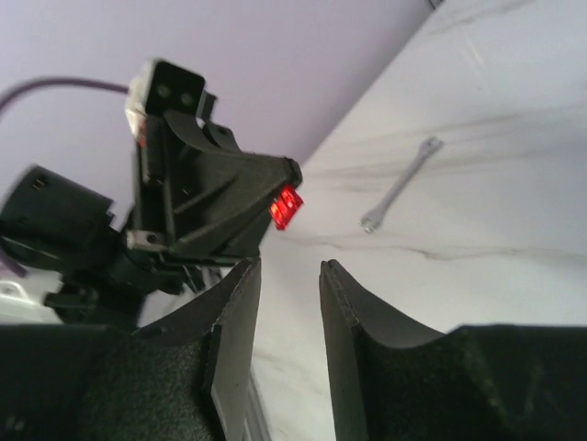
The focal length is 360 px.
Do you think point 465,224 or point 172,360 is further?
point 465,224

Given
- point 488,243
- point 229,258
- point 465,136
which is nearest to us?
point 229,258

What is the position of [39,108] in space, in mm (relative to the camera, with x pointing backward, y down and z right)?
(-585, -181, -413)

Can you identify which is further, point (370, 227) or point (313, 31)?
point (313, 31)

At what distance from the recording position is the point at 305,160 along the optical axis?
77.1 centimetres

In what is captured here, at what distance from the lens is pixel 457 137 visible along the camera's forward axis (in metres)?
0.46

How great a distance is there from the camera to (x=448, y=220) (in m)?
0.40

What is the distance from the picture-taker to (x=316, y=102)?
718 mm

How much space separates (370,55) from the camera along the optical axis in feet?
2.32

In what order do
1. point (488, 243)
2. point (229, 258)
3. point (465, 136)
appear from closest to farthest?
point (229, 258)
point (488, 243)
point (465, 136)

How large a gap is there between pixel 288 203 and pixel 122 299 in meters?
0.20

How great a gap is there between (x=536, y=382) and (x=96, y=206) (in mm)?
281

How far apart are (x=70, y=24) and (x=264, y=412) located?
0.62 meters

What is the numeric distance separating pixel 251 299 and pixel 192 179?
0.12 m

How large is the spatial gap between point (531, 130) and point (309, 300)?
1.080 feet

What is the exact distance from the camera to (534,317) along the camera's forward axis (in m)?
0.28

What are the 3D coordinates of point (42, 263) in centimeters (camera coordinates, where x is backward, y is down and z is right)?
(-25.4, 3.0, -17.7)

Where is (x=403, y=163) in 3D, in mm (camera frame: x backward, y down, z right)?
(-503, -80, 154)

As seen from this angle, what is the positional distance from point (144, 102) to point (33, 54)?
1.484 feet

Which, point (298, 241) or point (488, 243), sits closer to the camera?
point (488, 243)

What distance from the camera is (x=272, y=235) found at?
26.00 inches

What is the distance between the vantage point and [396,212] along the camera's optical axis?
0.46 meters

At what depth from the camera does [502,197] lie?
36.3 cm
